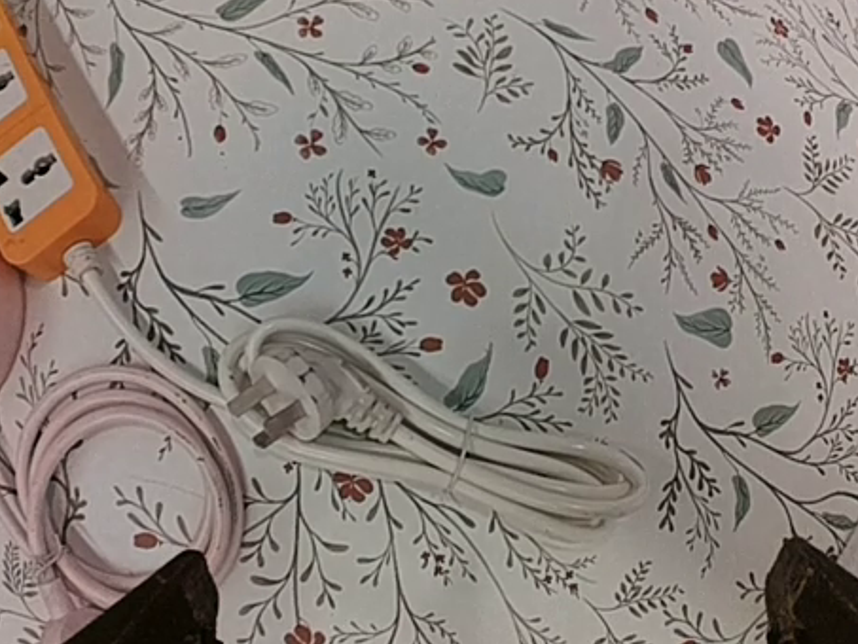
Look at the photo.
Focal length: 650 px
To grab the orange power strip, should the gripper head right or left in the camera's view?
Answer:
left
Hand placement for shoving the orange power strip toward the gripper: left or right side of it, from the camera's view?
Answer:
left
